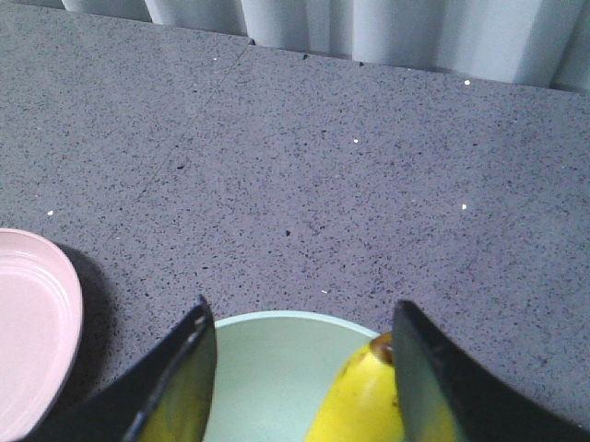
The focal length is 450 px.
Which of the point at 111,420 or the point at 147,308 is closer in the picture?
the point at 111,420

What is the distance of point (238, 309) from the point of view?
32.5 cm

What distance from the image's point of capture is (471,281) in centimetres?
32.3

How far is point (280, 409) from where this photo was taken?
0.252m

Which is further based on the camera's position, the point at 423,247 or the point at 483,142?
the point at 483,142

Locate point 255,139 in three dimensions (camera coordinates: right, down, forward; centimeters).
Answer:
(-4.1, -6.9, 43.1)

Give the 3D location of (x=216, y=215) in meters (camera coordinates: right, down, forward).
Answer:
(-0.070, 0.003, 0.380)

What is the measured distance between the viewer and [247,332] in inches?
8.83

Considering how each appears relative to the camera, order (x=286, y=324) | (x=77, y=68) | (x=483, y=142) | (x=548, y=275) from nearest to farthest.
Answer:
(x=286, y=324) < (x=548, y=275) < (x=483, y=142) < (x=77, y=68)

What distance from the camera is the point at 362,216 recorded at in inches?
14.35

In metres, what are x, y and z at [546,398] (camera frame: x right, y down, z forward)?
(0.149, 0.112, 0.273)

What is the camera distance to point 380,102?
1.461 feet

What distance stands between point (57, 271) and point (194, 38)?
332 millimetres

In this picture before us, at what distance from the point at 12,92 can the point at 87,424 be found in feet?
1.843

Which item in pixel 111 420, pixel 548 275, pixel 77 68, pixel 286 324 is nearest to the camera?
pixel 111 420

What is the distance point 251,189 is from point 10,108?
30.8cm

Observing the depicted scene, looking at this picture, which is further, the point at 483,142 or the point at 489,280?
the point at 483,142

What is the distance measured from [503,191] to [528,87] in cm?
13.6

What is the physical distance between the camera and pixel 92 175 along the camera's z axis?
42.2 cm

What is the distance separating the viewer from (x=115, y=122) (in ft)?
1.528

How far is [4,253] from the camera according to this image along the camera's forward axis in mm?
359

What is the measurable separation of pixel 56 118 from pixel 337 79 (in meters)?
0.299

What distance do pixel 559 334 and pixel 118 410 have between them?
0.303m
